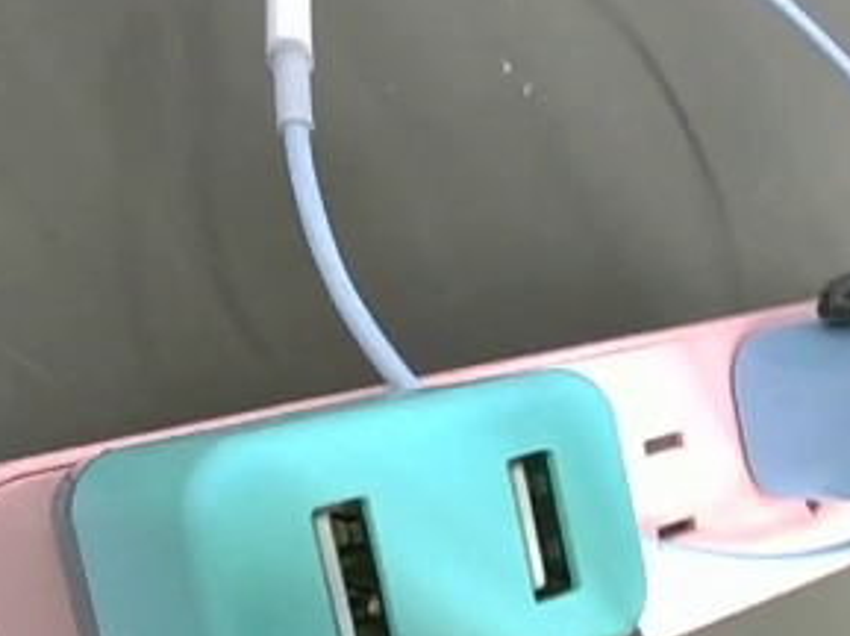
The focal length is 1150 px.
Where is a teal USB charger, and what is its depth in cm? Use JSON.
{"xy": [357, 563], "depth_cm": 9.0}
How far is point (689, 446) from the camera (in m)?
0.174
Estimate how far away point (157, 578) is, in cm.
9.1
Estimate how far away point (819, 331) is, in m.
0.165
